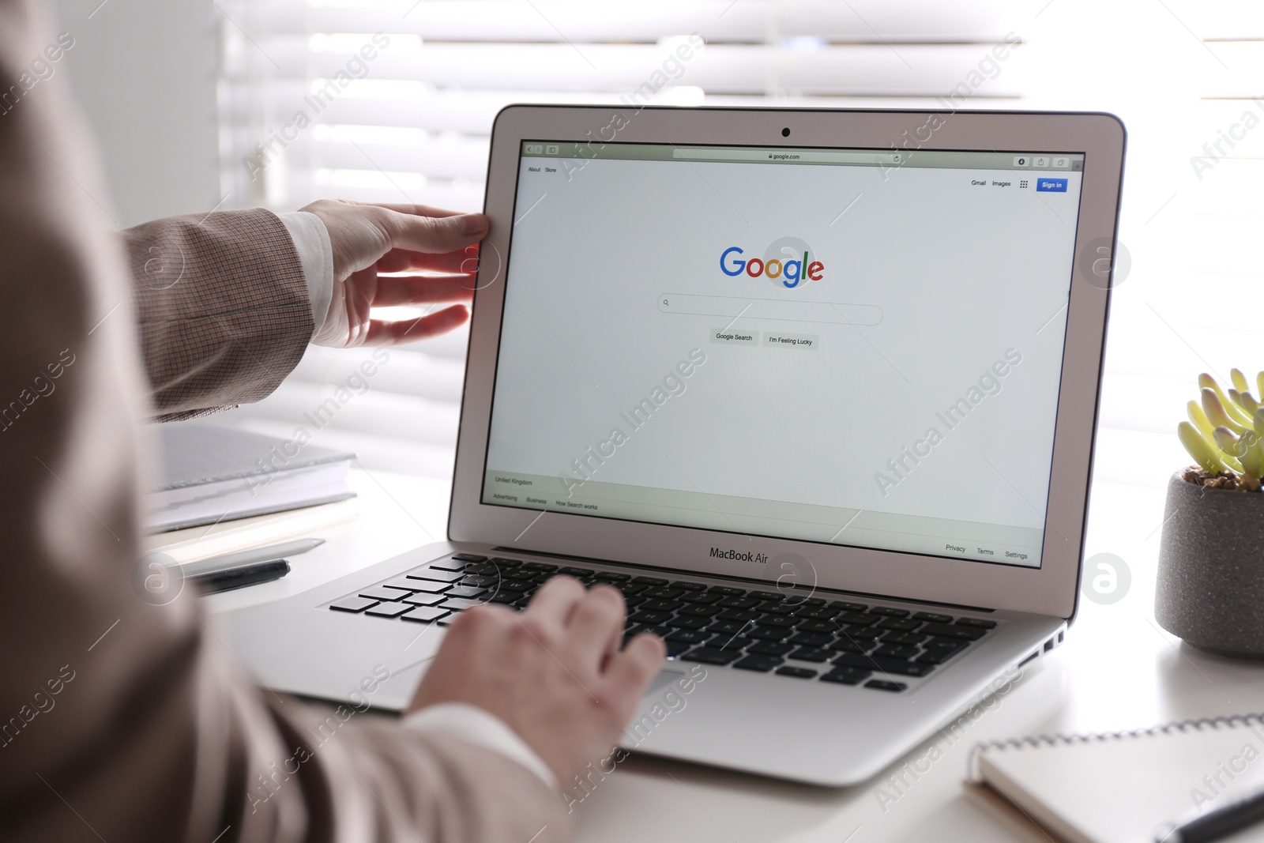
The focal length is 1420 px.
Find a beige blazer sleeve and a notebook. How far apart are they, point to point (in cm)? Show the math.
Beige blazer sleeve: pixel (216, 307), depth ~ 76.7 cm
Notebook: pixel (239, 476), depth ~ 82.5 cm
Gap in the image plane ~ 9.3 cm
Depth gap = 82.5 - 76.7 = 5.8 cm
Distance = sqrt(gap in the image plane**2 + depth gap**2) = sqrt(9.3**2 + 5.8**2) = 11.0 cm
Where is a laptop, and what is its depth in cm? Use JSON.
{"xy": [762, 421], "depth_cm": 72.1}
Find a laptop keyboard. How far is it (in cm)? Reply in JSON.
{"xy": [699, 619], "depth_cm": 65.5}
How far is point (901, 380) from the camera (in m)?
0.70
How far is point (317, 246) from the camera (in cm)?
79.5
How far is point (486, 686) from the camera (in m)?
0.49
